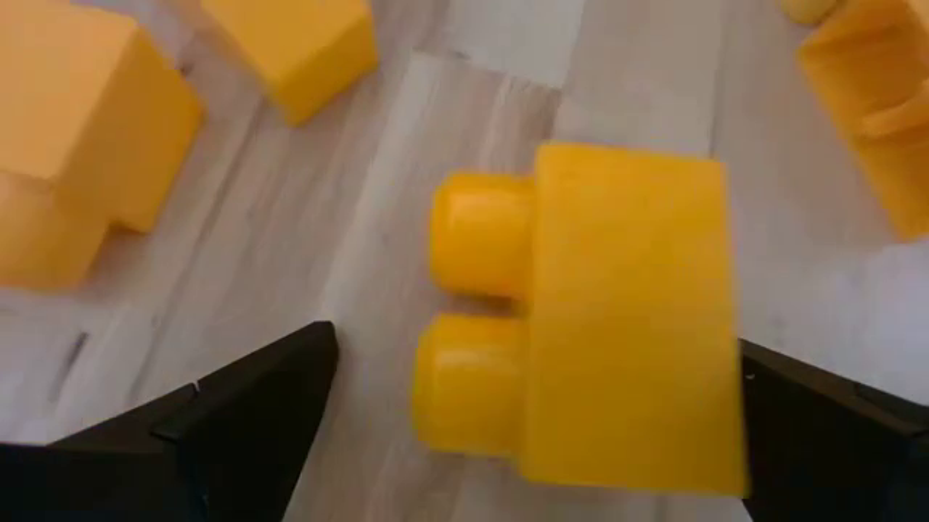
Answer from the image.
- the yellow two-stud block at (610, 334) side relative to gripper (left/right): right
